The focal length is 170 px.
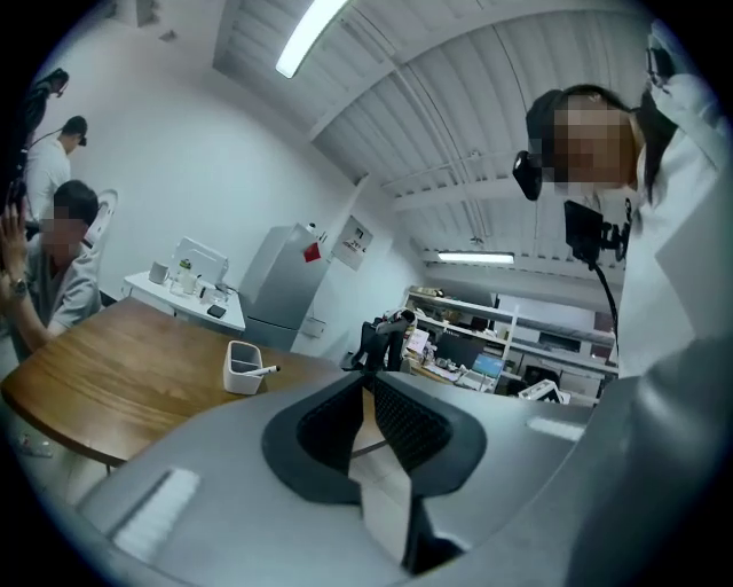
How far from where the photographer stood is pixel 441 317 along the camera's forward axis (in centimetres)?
347.2

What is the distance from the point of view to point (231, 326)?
675 millimetres

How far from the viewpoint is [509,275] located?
285.3 cm

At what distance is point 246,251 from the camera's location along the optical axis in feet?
5.068

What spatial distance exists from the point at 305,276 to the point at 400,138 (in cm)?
186.5

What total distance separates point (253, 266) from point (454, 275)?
367.9 centimetres

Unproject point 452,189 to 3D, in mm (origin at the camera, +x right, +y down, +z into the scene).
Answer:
(1070, -1298, 1891)

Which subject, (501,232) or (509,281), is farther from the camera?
(509,281)

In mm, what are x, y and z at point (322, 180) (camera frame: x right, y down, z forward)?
(-607, -1446, 1988)

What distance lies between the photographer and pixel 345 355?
2.494 metres

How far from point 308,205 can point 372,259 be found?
45.28 inches

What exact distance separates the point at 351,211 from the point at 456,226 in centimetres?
176.5

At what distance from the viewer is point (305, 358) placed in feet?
2.728

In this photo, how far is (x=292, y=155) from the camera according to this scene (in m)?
1.665

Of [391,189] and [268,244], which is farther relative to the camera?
[391,189]

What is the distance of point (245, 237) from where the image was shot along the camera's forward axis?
1.516 metres

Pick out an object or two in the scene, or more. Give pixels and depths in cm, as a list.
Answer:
- holder [243, 368]: 38.5 cm

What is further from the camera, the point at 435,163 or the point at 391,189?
the point at 391,189
